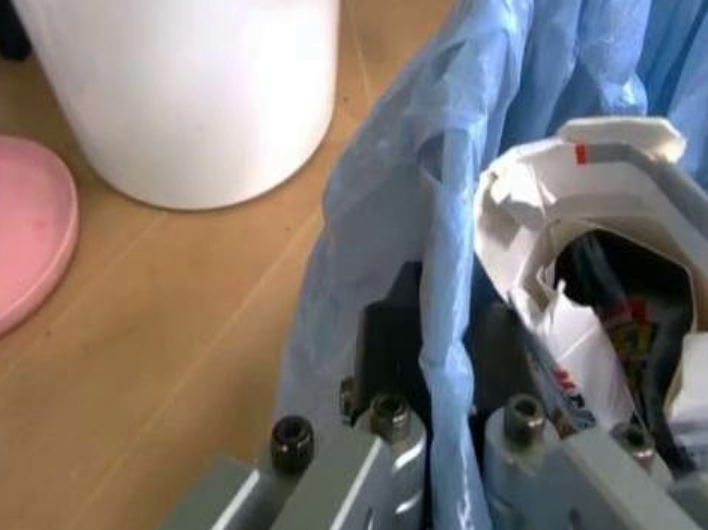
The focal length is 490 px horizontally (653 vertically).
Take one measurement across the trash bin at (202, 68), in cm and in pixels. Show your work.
Real size ≈ 30.5 cm
Edge pixels: (44, 68), (334, 68)
Size in the image = 334 − 44 = 290 px
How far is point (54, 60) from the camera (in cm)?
48.3
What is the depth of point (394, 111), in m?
0.123
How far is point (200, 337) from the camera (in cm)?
51.7
